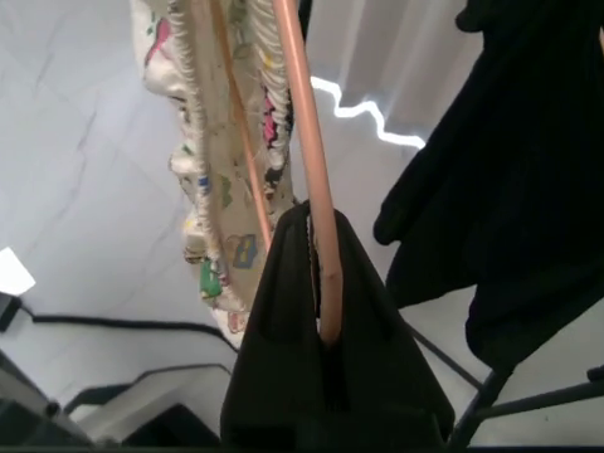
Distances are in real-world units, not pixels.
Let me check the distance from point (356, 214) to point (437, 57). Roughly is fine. 0.5 metres
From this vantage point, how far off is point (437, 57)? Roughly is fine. 1.2 metres
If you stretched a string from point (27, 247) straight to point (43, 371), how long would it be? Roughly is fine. 0.4 metres
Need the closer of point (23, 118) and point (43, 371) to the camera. Point (43, 371)
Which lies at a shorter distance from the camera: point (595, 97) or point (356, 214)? Point (595, 97)
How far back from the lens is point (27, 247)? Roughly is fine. 1.1 metres
